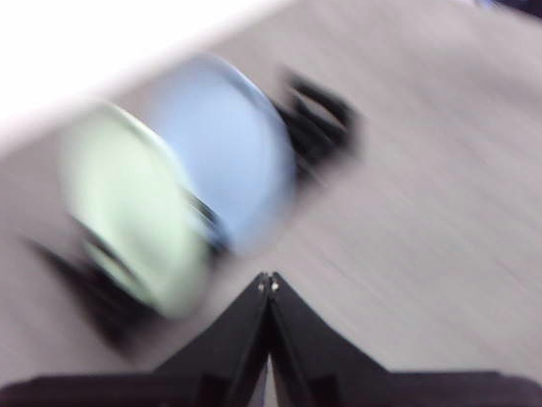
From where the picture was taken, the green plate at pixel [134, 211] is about 0.495m away.
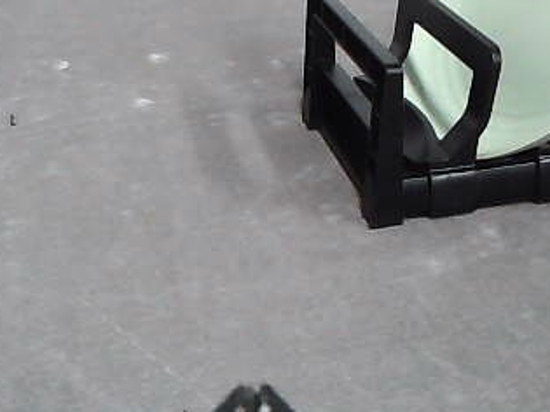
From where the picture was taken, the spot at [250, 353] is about 0.294m away.
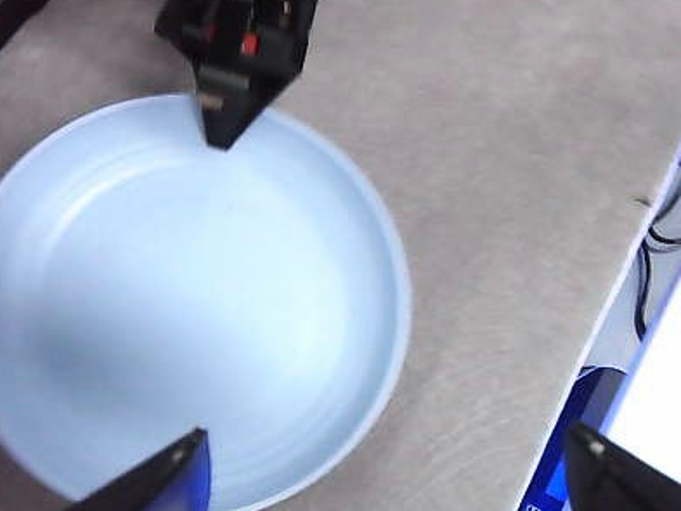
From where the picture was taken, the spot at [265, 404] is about 0.372m away.
